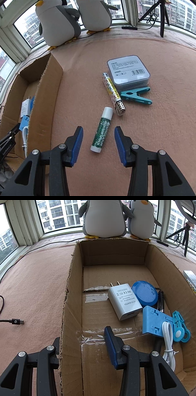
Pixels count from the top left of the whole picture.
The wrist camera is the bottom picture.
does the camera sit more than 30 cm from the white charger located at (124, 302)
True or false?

False.

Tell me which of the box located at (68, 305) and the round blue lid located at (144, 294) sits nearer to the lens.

The box.

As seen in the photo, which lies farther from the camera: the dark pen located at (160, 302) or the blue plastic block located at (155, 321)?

The dark pen.

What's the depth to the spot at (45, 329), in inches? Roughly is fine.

5 in.

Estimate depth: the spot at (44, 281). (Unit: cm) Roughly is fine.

20 cm.

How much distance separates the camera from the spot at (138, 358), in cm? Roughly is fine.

6 cm.

